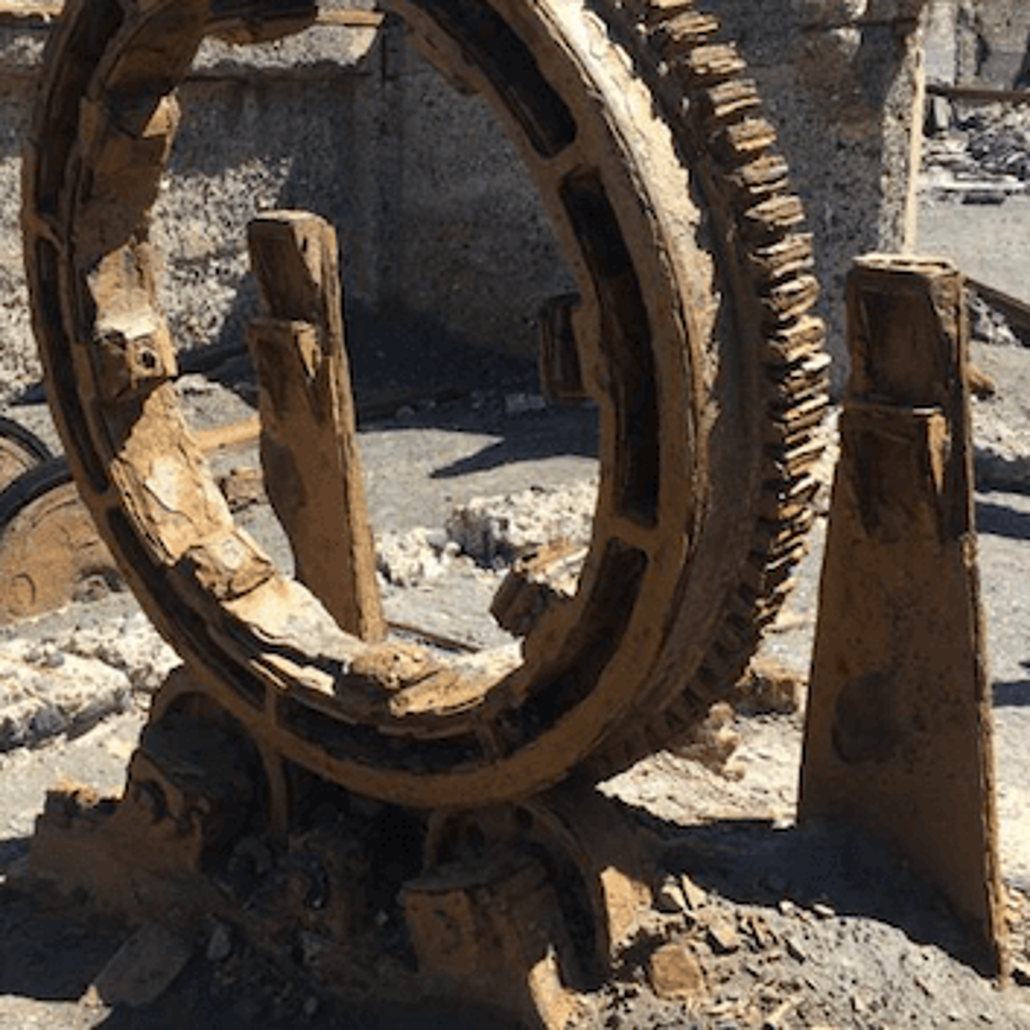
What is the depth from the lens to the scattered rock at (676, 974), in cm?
375.4
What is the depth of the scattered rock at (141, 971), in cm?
448.8
